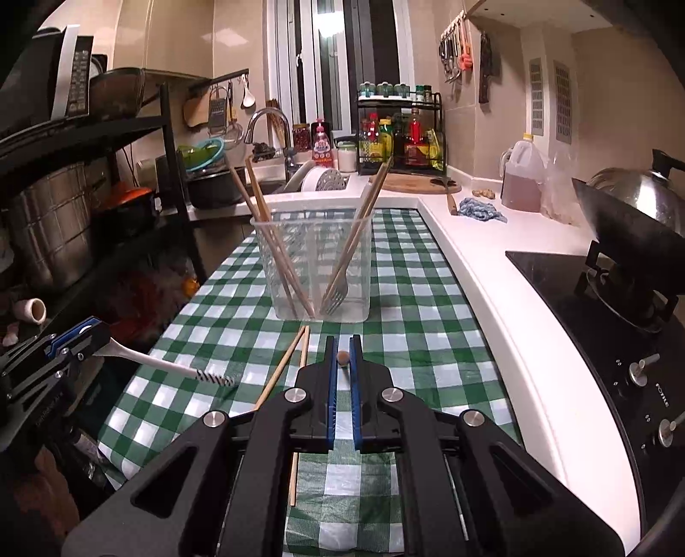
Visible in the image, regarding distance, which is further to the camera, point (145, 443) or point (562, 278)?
point (562, 278)

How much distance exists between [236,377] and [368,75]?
1448mm

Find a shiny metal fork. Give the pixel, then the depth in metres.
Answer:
(336,296), 0.356 metres

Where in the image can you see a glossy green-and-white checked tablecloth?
[411,274]

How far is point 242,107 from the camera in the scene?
1.103 m

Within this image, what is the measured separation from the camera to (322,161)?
1.181 meters

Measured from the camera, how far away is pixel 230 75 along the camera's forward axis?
0.996 meters

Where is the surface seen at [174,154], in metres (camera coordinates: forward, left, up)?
(0.694, 0.576, 0.431)

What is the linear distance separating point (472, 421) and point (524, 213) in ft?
2.652

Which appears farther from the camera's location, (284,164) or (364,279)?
(284,164)

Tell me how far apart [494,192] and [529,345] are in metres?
0.765

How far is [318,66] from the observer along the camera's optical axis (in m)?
1.060

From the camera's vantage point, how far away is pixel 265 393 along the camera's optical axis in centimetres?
26.6

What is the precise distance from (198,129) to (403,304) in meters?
1.500

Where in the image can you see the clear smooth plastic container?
(315, 266)

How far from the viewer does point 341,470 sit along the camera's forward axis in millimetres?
191

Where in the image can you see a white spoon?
(171,364)

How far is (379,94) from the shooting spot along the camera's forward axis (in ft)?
3.111

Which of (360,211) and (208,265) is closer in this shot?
(360,211)

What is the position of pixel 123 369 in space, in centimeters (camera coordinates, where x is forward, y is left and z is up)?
(54.6, 65.1, -26.6)

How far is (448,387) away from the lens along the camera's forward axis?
10.24 inches
